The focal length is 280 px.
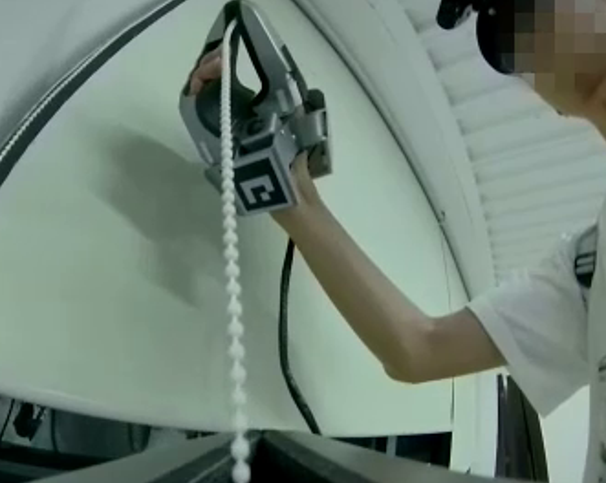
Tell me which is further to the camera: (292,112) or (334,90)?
(334,90)

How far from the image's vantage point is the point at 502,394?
215.6 centimetres

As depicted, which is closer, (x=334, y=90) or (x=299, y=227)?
(x=299, y=227)

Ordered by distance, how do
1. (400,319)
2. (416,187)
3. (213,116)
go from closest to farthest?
(213,116)
(400,319)
(416,187)

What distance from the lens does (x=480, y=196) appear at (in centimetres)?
188.2

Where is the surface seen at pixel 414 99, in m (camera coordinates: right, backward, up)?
(0.503, -1.205, 0.644)

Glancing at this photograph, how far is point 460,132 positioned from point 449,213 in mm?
484

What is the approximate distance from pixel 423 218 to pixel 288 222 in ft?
4.015

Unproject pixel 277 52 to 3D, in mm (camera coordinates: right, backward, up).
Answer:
(-17, -224, 164)

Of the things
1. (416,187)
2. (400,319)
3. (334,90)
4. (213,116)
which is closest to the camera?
(213,116)

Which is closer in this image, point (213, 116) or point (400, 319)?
point (213, 116)

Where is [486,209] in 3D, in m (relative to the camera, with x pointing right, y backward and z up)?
(1.367, -1.966, 0.281)

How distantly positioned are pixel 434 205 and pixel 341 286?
60.11 inches

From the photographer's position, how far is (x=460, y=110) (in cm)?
141.8

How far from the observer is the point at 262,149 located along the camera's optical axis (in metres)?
0.216

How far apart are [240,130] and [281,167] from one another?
52mm

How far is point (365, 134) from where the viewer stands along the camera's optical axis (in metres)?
0.929

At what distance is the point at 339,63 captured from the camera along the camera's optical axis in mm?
992

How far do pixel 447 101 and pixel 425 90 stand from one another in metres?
0.194

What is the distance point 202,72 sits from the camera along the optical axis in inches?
8.10

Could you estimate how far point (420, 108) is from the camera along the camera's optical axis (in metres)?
1.239

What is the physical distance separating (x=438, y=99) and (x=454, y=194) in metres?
0.604

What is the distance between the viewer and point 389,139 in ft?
3.950
